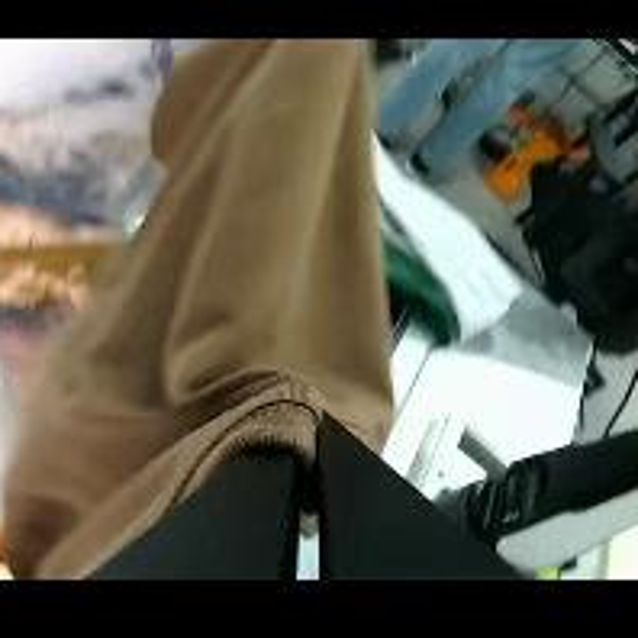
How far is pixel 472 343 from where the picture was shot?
103.8cm

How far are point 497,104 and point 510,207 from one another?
2.180 feet

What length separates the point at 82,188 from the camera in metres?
0.81

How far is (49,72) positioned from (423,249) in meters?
0.49

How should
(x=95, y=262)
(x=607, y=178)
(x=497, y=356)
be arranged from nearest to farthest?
(x=95, y=262), (x=497, y=356), (x=607, y=178)

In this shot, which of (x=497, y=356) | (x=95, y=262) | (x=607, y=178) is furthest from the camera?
(x=607, y=178)

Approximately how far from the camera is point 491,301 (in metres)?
1.01

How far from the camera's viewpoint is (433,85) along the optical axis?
219.0 centimetres

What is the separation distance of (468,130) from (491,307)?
1.40m

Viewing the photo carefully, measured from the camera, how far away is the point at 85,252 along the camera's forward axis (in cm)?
77.0

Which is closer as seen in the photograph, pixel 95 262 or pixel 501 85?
pixel 95 262

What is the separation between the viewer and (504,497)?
0.70 meters

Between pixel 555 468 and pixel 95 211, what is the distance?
0.52 metres

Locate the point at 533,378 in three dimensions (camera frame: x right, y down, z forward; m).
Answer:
(0.295, 0.082, 1.073)

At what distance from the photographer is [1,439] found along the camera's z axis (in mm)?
628

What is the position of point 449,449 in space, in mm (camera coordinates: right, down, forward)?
(146, 147, 872)

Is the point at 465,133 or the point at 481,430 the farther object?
the point at 465,133

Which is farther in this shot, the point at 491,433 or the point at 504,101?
the point at 504,101

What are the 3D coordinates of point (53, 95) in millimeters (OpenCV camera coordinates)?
(-299, -252, 865)

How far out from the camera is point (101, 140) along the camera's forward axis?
868 millimetres

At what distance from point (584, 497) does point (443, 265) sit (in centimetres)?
42.4

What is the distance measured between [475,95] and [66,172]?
163.1cm

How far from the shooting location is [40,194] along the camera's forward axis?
0.78m
